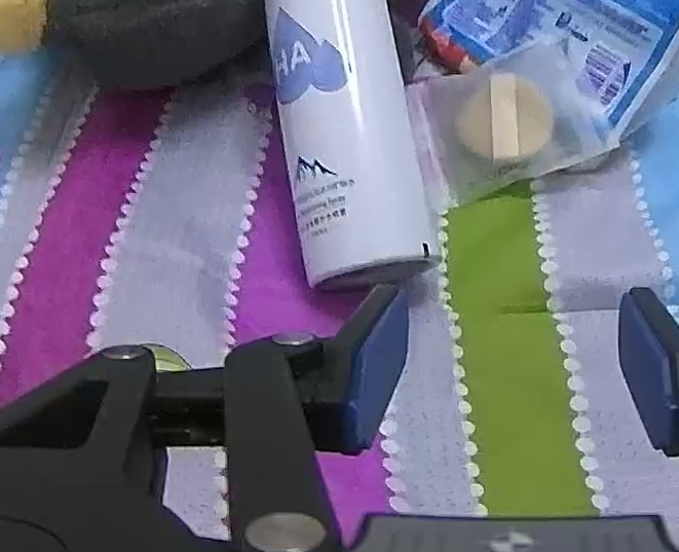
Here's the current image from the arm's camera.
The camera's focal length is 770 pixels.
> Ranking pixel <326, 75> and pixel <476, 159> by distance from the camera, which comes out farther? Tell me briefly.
Farther: pixel <476, 159>
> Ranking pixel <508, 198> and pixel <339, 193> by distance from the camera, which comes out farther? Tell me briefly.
Farther: pixel <508, 198>
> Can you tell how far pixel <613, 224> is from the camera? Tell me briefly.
Its depth is about 36.8 cm.
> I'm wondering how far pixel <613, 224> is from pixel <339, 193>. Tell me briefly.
Roughly 14.5 cm.
